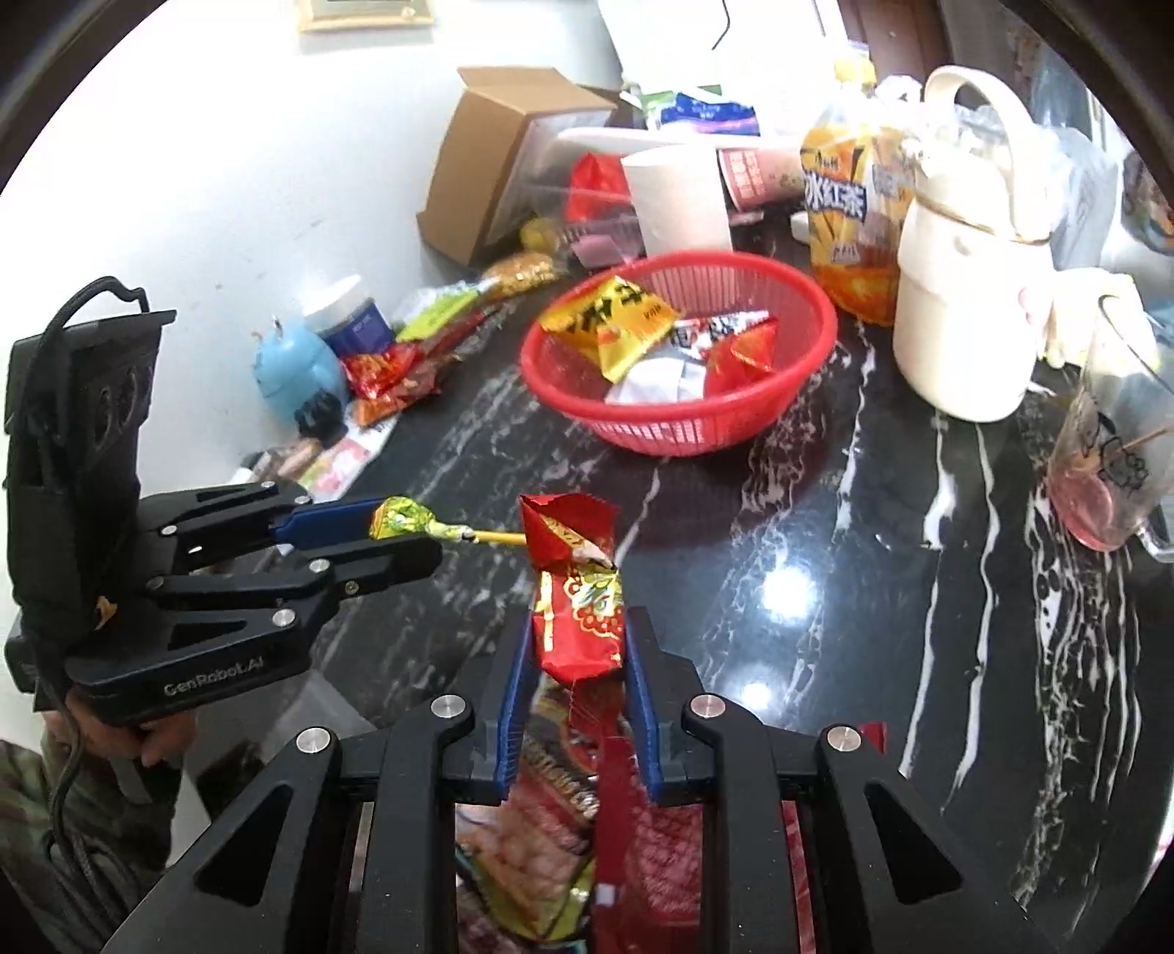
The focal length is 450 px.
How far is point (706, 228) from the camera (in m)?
0.276
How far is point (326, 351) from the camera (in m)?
0.375
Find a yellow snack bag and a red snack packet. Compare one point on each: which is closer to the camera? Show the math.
Yellow snack bag: at (613, 326), depth ≈ 25.0 cm
Red snack packet: at (569, 528), depth ≈ 12.9 cm
Depths: 12.9 < 25.0
Answer: red snack packet
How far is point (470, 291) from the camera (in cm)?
41.9
